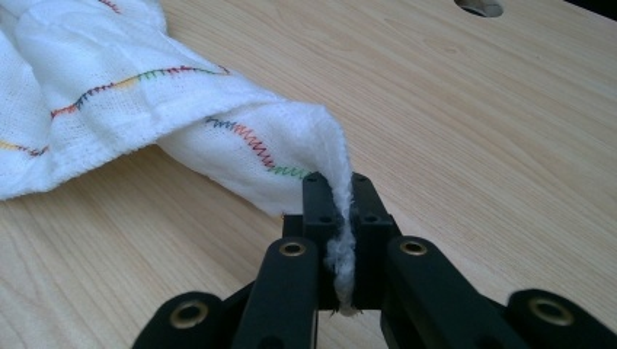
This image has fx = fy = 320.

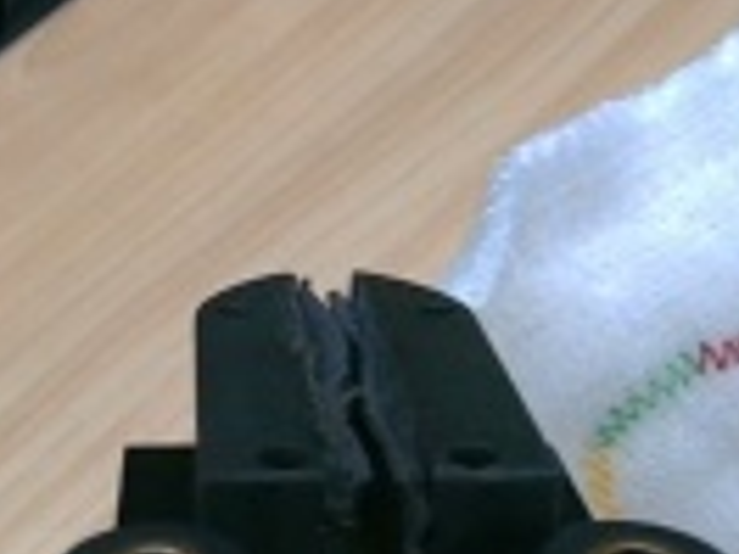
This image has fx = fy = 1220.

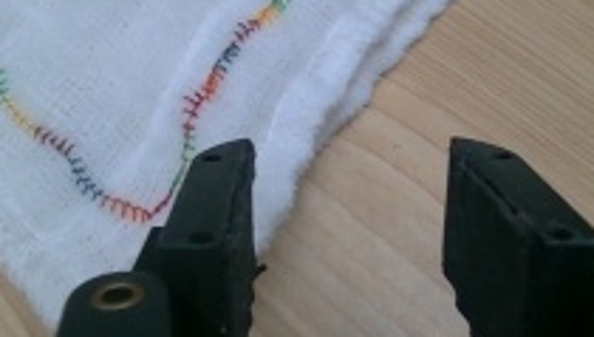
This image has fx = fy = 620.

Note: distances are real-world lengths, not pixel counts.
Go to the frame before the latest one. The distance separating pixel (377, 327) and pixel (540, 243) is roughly 2.4 cm.
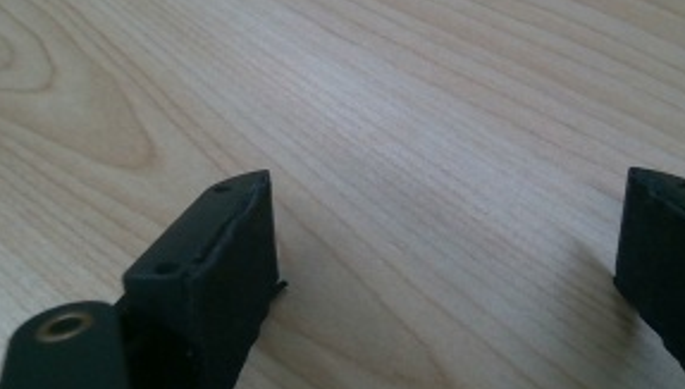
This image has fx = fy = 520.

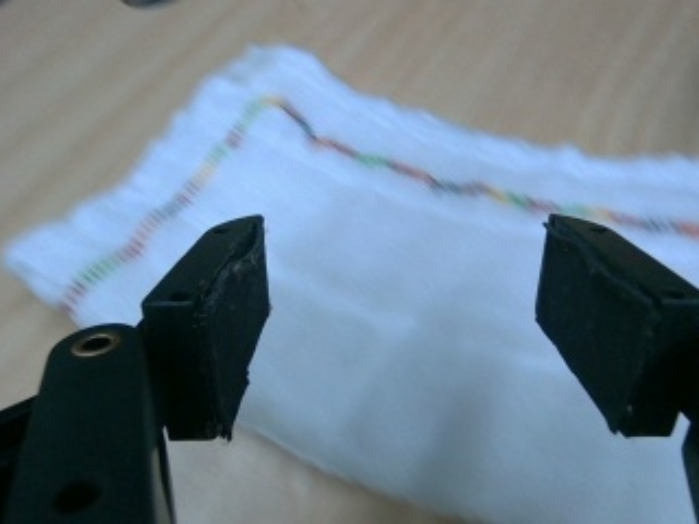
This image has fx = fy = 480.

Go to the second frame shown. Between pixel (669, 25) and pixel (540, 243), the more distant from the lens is pixel (669, 25).
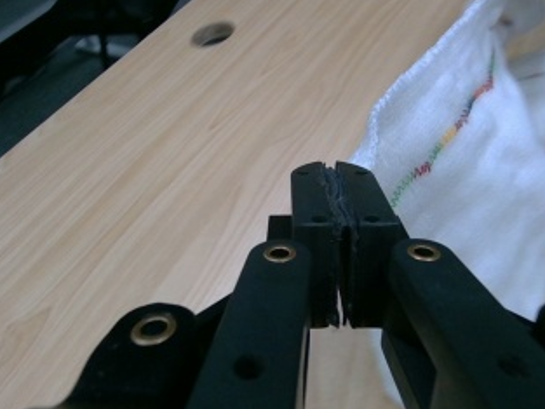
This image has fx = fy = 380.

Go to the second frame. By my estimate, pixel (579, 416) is 12.1 cm from the camera.
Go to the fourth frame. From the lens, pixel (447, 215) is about 11.1 cm away.
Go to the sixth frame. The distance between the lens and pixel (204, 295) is 22.9 cm.
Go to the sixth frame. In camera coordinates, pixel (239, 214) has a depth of 25.9 cm.
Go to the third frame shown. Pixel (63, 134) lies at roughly 14.2 cm from the camera.
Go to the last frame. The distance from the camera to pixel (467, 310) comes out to 5.8 cm.
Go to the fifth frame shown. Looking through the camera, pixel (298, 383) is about 15.8 cm away.
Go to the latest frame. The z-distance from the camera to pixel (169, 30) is 44.8 cm.
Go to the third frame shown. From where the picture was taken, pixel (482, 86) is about 18.3 cm away.
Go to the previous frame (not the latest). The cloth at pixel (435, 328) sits 15.7 cm from the camera.
